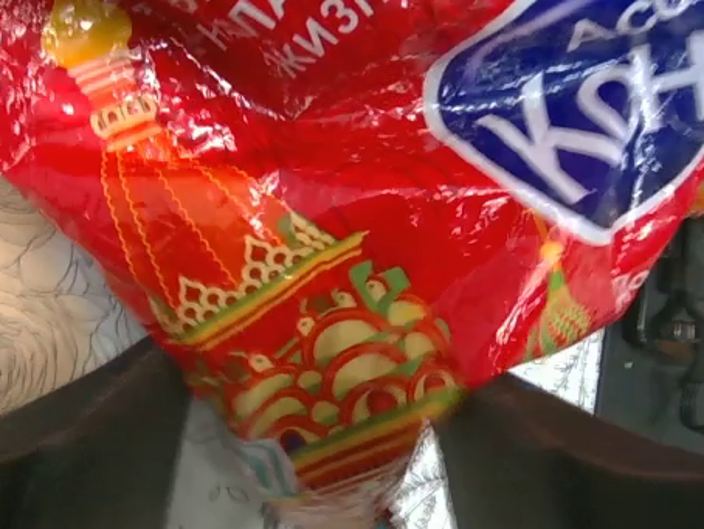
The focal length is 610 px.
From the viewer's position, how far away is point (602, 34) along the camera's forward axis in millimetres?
100

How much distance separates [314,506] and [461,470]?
0.030m

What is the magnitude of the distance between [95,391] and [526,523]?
6.6 cm

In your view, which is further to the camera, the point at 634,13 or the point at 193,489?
the point at 193,489

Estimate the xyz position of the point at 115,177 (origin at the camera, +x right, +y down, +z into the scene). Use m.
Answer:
(-0.039, -0.014, 0.098)

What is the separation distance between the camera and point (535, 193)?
0.102 m

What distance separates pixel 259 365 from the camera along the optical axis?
4.11 inches

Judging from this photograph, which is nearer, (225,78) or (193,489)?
(225,78)

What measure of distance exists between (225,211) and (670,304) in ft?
0.912

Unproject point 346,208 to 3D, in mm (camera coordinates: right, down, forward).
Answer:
(-1, -9, 98)

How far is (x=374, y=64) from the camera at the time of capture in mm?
99

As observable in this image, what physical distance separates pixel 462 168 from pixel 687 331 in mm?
272

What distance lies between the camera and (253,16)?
0.304 ft

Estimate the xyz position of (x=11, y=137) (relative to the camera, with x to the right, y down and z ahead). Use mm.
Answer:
(-58, -22, 100)

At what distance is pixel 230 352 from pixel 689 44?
92 mm

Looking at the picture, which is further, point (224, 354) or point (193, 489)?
point (193, 489)

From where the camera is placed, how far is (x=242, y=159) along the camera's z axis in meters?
0.101

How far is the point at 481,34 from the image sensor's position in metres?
0.099

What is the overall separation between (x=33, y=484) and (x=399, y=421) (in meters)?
0.061

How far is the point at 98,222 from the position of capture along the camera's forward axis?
9.9cm

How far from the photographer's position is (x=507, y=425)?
86 mm
